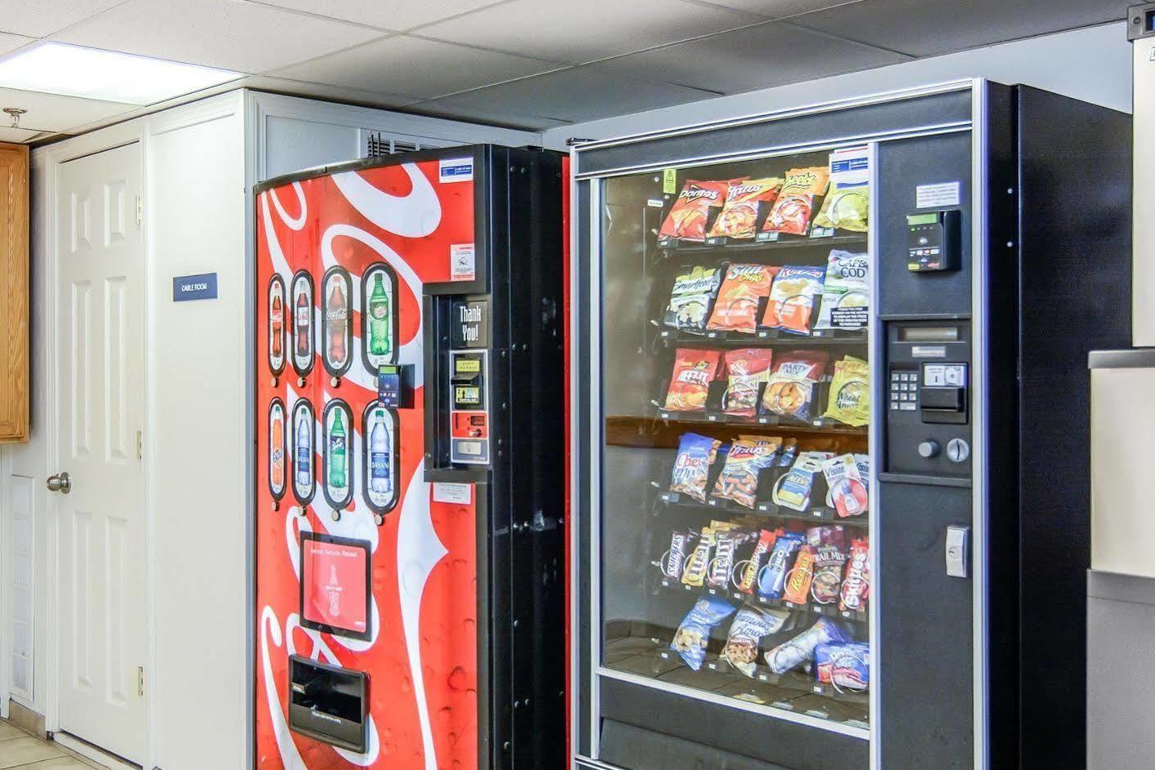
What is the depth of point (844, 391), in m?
2.609
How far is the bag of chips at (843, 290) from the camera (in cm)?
257.4
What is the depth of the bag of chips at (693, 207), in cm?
287.9
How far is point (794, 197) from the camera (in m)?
2.656
